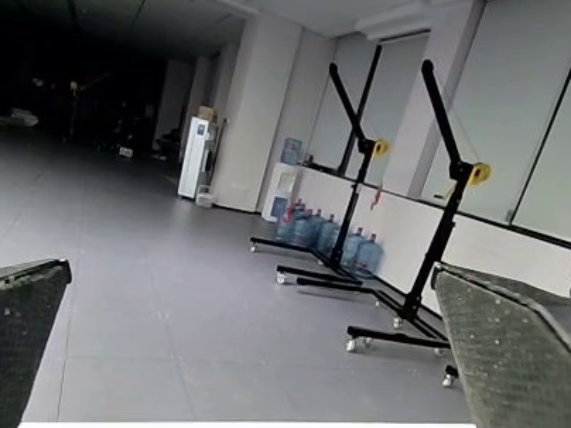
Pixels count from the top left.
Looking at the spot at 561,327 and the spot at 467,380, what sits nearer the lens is the spot at 561,327.
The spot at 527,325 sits 68 mm from the camera.
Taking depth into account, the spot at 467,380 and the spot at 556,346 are 26 mm apart.
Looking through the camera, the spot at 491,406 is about 75 mm away.
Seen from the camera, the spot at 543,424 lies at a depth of 62 mm.
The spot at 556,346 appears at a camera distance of 62 mm.
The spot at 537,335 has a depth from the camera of 66 mm.
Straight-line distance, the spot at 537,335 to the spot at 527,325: 2 mm.
